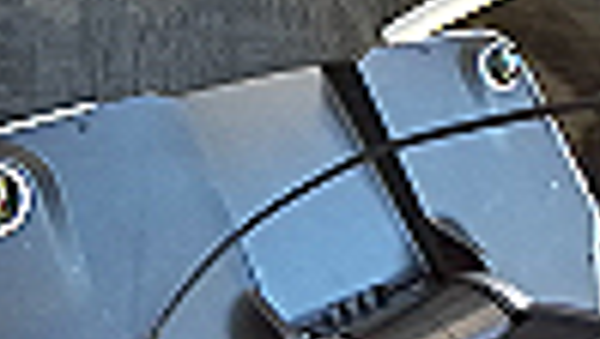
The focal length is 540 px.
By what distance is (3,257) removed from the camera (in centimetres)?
40.2

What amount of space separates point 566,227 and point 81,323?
512mm

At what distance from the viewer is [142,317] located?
16.90 inches

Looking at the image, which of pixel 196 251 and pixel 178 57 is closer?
pixel 196 251

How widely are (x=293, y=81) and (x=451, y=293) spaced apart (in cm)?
27.1

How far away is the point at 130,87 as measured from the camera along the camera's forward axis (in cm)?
73.8

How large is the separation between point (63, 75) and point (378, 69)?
408mm

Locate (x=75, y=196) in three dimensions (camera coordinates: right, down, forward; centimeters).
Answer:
(-18.5, 2.2, 43.6)

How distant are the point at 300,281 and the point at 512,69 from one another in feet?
1.166

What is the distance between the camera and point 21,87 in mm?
671

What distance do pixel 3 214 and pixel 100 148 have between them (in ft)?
0.309

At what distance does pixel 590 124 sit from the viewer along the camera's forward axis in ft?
3.968

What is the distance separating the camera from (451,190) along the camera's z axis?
0.562 m

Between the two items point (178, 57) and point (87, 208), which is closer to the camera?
point (87, 208)

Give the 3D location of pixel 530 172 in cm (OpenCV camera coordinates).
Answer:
(25.1, 0.4, 61.5)

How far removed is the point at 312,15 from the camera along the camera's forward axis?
90.9 cm

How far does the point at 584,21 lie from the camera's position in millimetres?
1256

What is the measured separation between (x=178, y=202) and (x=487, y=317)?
0.870 feet

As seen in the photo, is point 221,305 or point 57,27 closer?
point 221,305

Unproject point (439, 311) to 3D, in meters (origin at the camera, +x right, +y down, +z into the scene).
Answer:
(0.103, 0.106, 0.407)

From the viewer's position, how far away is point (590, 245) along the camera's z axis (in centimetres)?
62.4
